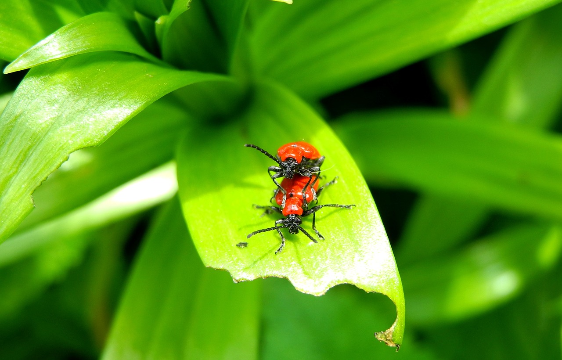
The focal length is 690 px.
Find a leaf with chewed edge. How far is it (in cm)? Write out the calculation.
Location: (251, 183)
Edges: (195, 131), (404, 309)
Size in pixels = √((404 - 195)² + (309 - 131)²) = 275 px
Real size ≈ 2.3 cm
Distance from the camera = focal length · real size / size in pixels = 690 · 2.3 / 275 = 5.8 cm
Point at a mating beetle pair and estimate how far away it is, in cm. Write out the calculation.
Location: (294, 189)
Edges: (280, 251), (300, 142)
Size in pixels = √((300 - 280)² + (251 - 142)²) = 111 px
Real size ≈ 1.0 cm
Distance from the camera = focal length · real size / size in pixels = 690 · 1.0 / 111 = 6.2 cm
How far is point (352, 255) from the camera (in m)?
0.054
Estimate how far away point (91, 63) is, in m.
0.056
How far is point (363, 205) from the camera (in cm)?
5.6
